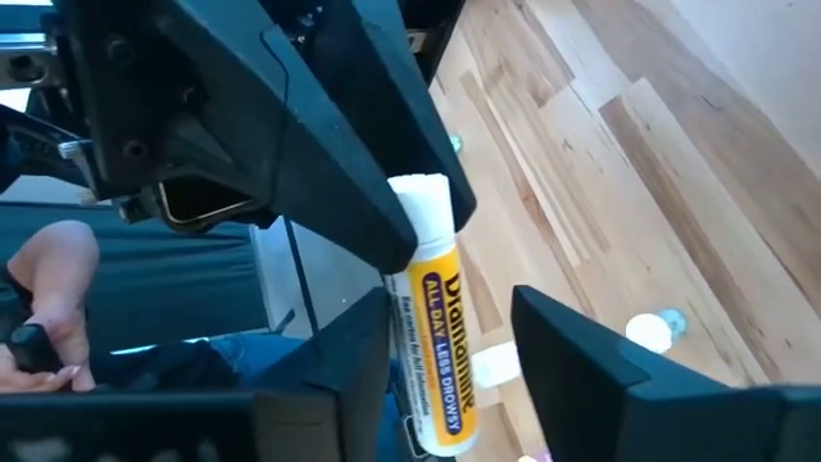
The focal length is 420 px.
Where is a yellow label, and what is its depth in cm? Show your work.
Position in the image: (434, 353)
Edges: (423, 351), (466, 344)
Size in the image = √((466 - 423)² + (351 - 344)²) = 44 px
True size ≈ 1.1 cm
Distance = focal length × true size / size in the image = 420 × 1.1 / 44 = 10.5 cm
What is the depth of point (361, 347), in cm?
7.2
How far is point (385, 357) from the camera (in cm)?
9.2
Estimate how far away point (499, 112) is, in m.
0.43
